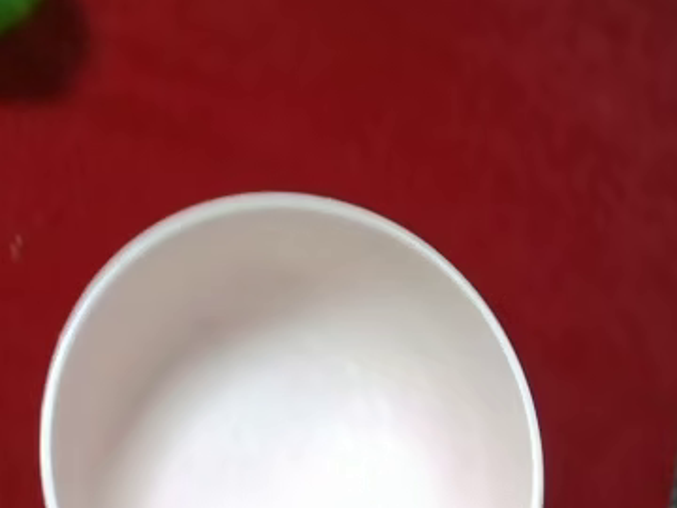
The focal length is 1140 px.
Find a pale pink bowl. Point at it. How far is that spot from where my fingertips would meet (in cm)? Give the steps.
Where the fingertips would meet: pixel (238, 491), depth ≈ 12.0 cm
Pale pink bowl: pixel (292, 465), depth ≈ 39.1 cm
Forward = object depth − fingertip depth = 39.1 − 12.0 = 27.1 cm
Right of the fingertips ≈ 2.4 cm
Down from the fingertips ≈ 5.9 cm
Total distance = √(forward² + right² + down²) = √(27.1² + 2.4² + 5.9²) = 27.8 cm
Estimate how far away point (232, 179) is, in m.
0.433
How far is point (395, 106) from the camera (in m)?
0.458
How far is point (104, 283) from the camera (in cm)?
33.0
